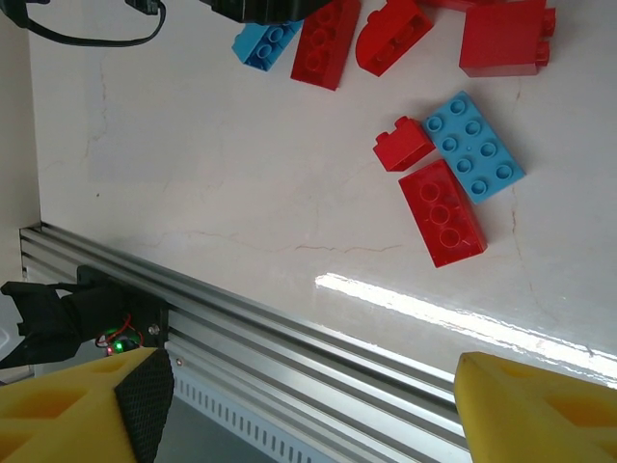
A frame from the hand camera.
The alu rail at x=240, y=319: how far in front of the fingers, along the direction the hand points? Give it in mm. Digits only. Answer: 241
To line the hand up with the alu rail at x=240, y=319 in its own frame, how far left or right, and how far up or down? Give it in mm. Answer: left by 73; down by 187
